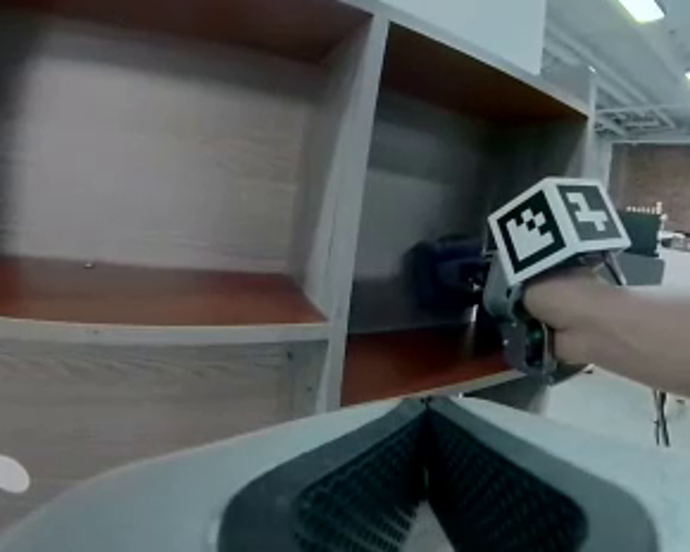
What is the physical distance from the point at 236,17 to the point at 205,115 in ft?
0.30

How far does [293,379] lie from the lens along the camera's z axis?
0.33 m

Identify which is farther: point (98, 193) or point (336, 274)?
point (98, 193)

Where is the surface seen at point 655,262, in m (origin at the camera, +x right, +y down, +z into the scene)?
(1.931, -0.022, 1.734)

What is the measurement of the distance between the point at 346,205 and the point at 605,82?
14.044 ft

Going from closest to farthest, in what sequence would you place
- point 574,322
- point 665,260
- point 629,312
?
point 629,312
point 574,322
point 665,260

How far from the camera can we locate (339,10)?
198mm

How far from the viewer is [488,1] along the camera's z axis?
36.7 cm

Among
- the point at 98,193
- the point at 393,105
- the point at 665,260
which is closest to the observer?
the point at 98,193

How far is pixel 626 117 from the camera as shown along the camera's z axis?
3.54 m

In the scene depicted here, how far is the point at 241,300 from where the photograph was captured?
0.857 ft

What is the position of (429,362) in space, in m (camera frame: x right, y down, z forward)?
(0.079, 0.085, 0.339)

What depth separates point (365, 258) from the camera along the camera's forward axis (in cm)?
39.1

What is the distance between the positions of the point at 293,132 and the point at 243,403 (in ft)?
0.90

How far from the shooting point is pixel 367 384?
294 mm

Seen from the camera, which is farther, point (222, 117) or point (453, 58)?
point (222, 117)

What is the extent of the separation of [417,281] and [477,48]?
0.27 meters

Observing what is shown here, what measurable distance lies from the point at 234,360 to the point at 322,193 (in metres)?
0.20

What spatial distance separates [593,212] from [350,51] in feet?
0.72

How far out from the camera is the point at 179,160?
0.977 ft

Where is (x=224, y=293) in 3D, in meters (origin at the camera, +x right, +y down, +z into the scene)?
(-0.089, 0.014, 0.273)

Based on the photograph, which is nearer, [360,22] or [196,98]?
[360,22]

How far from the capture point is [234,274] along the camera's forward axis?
12.78 inches
